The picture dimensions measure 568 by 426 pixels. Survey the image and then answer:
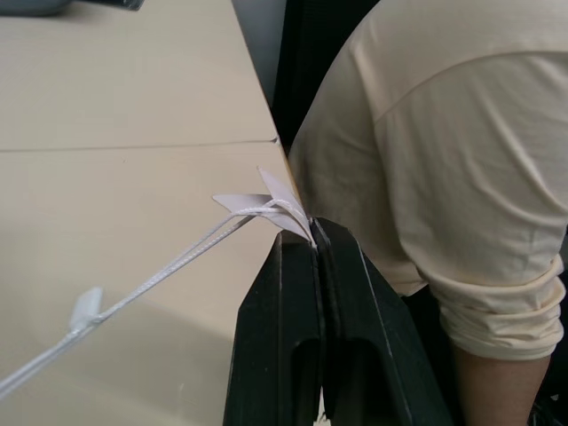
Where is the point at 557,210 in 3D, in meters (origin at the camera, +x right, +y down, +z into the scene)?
(0.191, -0.001, 0.237)

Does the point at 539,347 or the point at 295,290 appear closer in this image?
the point at 295,290

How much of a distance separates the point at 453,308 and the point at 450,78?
7.46 inches

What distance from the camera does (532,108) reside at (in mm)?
223

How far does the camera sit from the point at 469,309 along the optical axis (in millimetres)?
292

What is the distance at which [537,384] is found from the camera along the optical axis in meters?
0.317

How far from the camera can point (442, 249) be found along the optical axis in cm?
29.2

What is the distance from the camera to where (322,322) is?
6.2cm

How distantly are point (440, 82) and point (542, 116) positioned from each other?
7.0 centimetres

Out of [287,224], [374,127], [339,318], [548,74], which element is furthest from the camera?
[374,127]

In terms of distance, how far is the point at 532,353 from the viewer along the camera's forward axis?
289 millimetres

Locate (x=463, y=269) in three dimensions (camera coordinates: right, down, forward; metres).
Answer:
(0.151, 0.046, 0.284)

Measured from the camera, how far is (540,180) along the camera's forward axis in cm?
23.1

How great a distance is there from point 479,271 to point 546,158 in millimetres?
97

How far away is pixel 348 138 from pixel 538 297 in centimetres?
21.6

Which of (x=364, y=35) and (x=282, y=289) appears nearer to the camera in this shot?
(x=282, y=289)

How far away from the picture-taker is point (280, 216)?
0.087m

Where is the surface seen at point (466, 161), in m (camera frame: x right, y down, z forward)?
(0.134, -0.037, 0.250)

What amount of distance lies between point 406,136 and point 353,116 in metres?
0.076

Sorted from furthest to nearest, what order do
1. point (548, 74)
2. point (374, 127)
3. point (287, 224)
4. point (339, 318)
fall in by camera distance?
point (374, 127) > point (548, 74) > point (287, 224) > point (339, 318)

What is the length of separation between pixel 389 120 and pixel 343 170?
94 millimetres

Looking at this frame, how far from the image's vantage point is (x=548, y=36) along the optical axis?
21.2cm

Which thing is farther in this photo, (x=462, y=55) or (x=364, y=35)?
(x=364, y=35)
